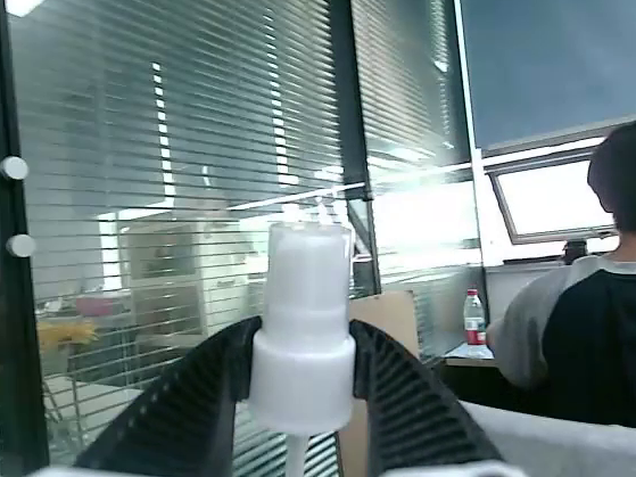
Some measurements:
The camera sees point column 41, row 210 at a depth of sixty-four centimetres.
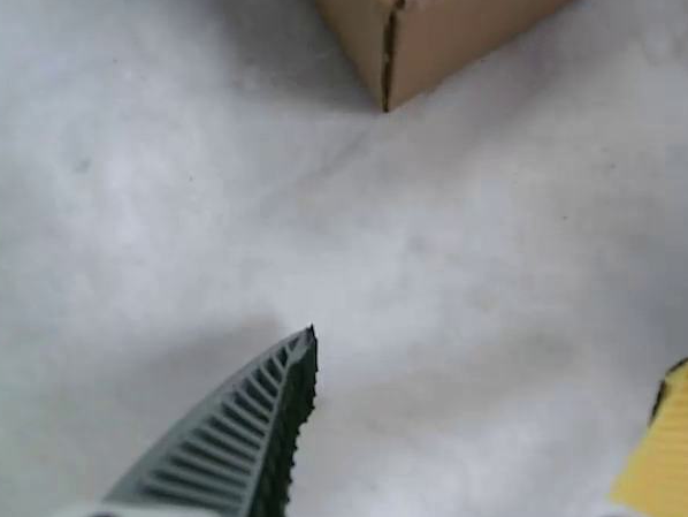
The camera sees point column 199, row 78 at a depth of sixteen centimetres.
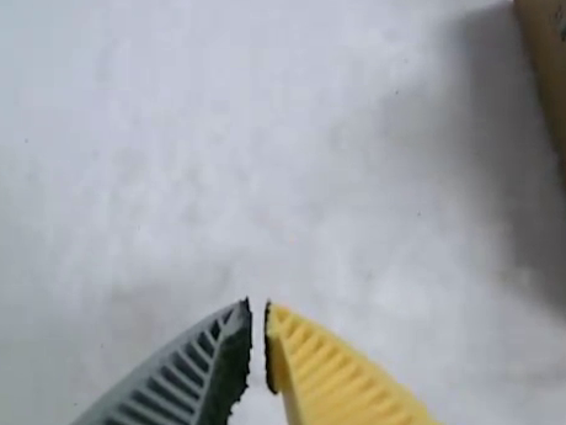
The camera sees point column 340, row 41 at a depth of twenty-five centimetres.
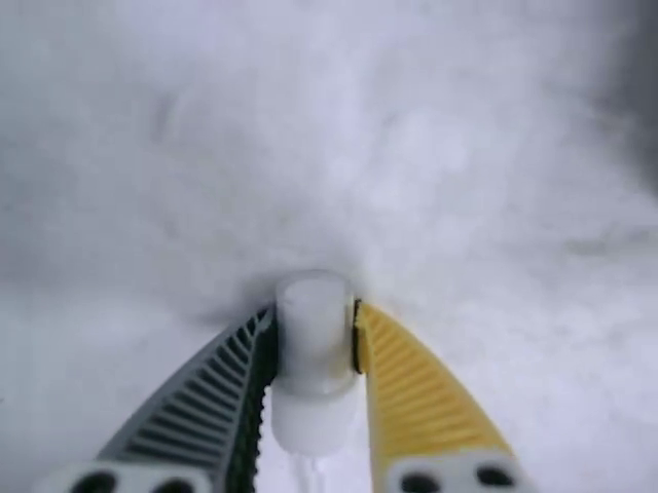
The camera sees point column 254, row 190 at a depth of twelve centimetres.
